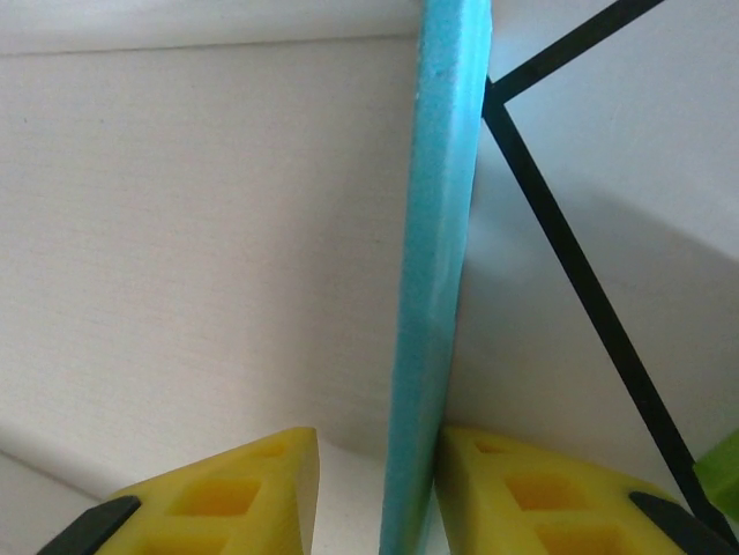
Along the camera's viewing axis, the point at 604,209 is 0.073 metres out.
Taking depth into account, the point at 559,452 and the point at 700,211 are 0.046 metres apart.
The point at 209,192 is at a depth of 0.105 metres.
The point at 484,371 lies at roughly 0.085 metres from the camera.
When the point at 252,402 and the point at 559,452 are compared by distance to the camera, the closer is the point at 559,452.
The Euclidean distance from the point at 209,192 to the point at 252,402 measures 0.050 metres.
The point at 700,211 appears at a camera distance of 0.068 metres.
